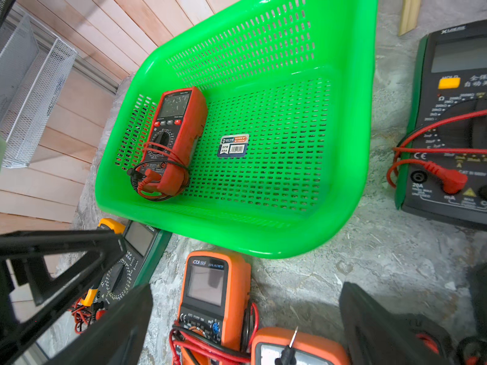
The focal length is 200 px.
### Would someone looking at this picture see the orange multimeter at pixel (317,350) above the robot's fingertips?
No.

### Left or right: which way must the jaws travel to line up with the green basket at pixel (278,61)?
Compared with the jaws, the green basket at pixel (278,61) is off to the right.

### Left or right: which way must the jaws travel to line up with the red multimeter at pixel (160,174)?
Compared with the jaws, the red multimeter at pixel (160,174) is off to the left.

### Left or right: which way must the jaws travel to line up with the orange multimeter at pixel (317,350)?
Compared with the jaws, the orange multimeter at pixel (317,350) is off to the right.

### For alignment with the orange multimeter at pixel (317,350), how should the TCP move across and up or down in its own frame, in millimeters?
The sideways and vertical offset from the gripper's axis to the orange multimeter at pixel (317,350) is 53 millimeters to the right and 91 millimeters down.

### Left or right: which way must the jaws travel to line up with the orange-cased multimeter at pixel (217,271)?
Compared with the jaws, the orange-cased multimeter at pixel (217,271) is off to the left.

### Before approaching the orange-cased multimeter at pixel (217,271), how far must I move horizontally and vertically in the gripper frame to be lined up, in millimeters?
The sideways and vertical offset from the gripper's axis to the orange-cased multimeter at pixel (217,271) is 33 millimeters to the left and 91 millimeters down.

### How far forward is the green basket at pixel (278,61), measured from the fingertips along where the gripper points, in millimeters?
The green basket at pixel (278,61) lies ahead of the gripper tips, along the gripper axis, by 268 millimeters.

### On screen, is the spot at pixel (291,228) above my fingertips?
Yes.

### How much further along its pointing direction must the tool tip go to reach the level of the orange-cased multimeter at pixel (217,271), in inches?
The approach-axis offset between the TCP and the orange-cased multimeter at pixel (217,271) is 3.6 inches.

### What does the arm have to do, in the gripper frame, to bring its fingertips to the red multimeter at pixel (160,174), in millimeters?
The hand-frame displacement from the fingertips to the red multimeter at pixel (160,174) is 131 millimeters to the left, 40 millimeters down and 211 millimeters forward.

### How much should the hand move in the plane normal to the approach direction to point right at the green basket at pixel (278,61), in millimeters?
The alignment correction needed for the green basket at pixel (278,61) in the gripper frame is 42 millimeters to the right and 99 millimeters up.

